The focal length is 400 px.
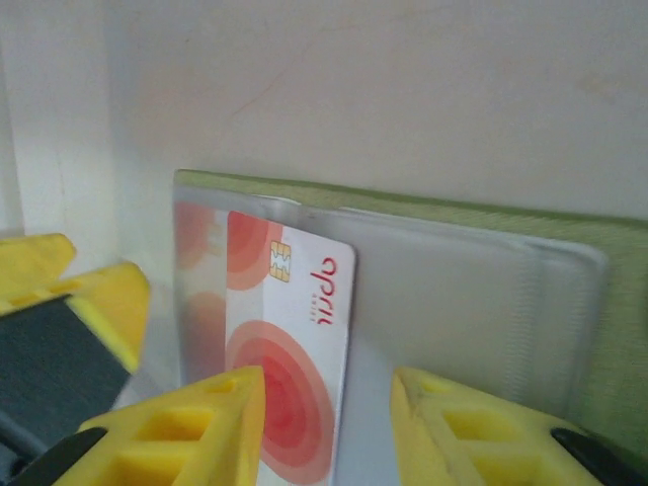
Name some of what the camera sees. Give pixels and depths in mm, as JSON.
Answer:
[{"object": "credit card", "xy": [294, 334], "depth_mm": 124}, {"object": "card holder", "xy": [456, 208], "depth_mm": 90}]

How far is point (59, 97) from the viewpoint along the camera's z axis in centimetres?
30.7

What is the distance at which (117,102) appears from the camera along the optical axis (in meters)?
0.23

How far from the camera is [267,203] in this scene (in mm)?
131

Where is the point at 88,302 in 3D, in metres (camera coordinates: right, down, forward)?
(-0.073, 0.019, 0.124)

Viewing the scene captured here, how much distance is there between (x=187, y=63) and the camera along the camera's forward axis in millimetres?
167

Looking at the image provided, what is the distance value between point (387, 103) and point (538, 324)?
0.06 meters

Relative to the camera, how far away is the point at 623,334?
0.07m

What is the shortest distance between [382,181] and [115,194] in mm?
202

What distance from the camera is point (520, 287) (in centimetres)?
8.1

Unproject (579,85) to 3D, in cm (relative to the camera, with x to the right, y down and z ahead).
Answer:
(4.7, -2.9, 7.2)

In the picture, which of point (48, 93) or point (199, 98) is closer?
point (199, 98)

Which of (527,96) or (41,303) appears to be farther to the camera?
(41,303)

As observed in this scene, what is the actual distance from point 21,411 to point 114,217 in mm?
161

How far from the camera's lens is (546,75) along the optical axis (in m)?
0.08

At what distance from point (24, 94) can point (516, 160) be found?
467 millimetres

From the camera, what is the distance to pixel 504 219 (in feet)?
0.27

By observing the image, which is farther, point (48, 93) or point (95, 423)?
point (48, 93)
